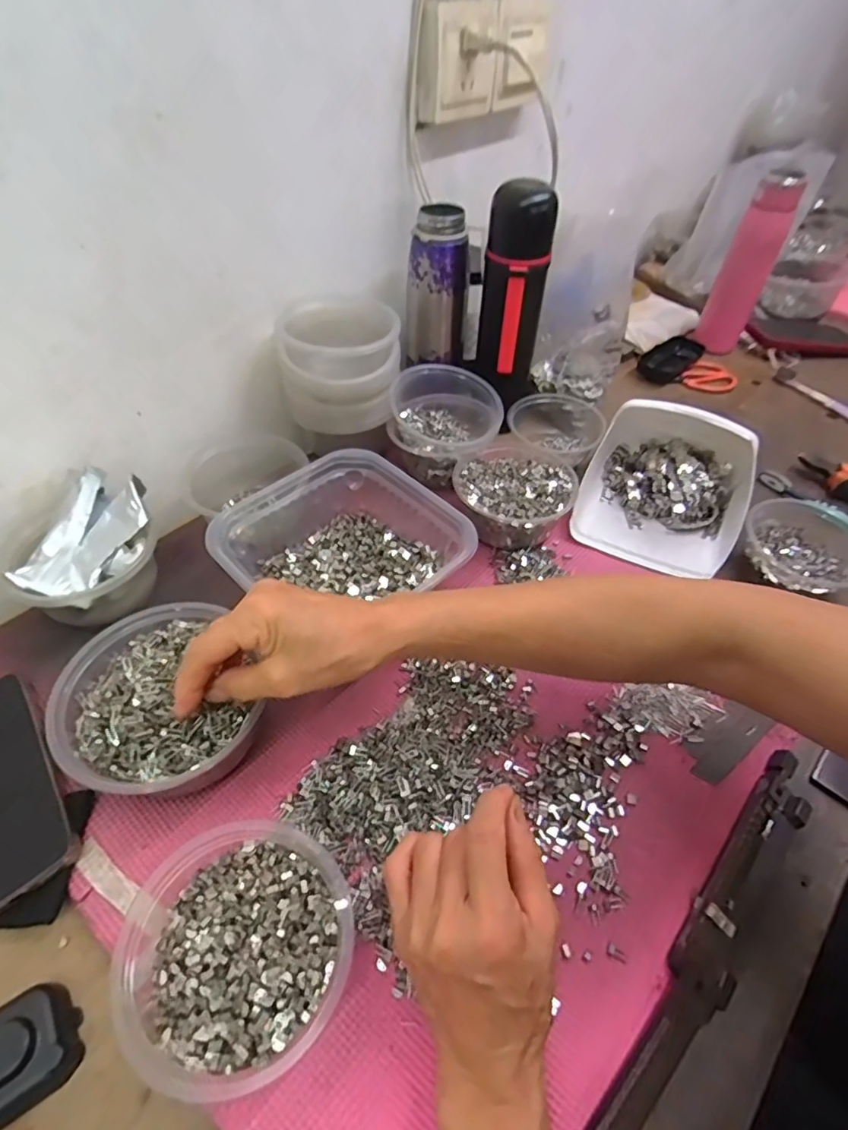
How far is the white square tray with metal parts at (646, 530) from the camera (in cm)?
56.6
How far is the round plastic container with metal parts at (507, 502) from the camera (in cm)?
55.8
